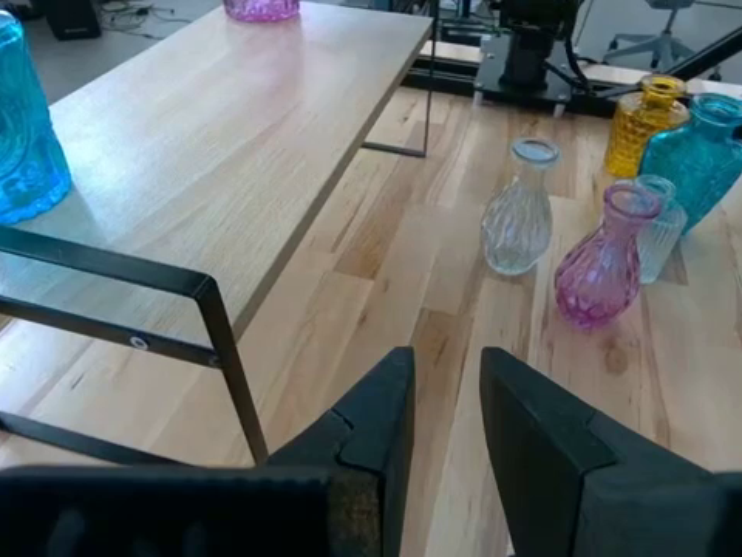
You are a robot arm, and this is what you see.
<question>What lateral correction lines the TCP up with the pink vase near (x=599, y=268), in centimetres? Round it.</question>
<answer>right by 13</answer>
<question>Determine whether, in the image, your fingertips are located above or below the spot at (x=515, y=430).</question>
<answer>above</answer>
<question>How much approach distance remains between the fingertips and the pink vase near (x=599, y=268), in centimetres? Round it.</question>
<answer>25</answer>
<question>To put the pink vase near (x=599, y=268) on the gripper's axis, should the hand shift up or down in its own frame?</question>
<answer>down</answer>
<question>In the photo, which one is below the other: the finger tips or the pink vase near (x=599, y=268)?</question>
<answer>the finger tips</answer>
